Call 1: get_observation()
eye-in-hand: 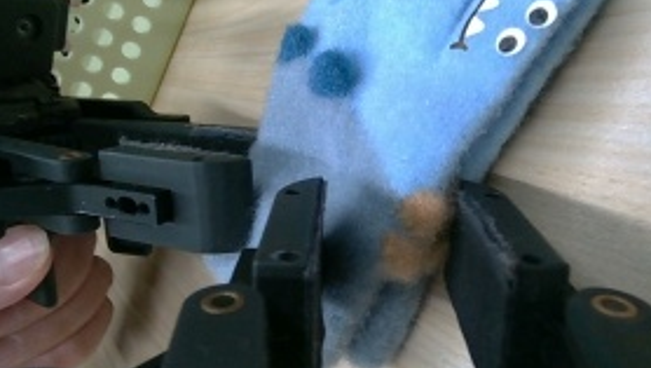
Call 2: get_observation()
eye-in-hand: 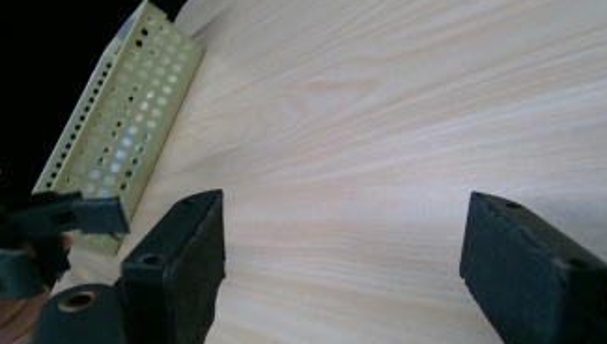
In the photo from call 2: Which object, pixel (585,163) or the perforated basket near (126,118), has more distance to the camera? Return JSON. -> {"result": "perforated basket near (126,118)"}
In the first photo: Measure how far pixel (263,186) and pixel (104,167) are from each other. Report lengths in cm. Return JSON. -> {"result_cm": 4.1}
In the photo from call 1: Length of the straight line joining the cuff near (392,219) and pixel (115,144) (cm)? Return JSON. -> {"result_cm": 11.6}
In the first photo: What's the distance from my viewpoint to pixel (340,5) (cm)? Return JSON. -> {"result_cm": 13.3}
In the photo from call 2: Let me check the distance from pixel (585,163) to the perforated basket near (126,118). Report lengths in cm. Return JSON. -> {"result_cm": 42.3}
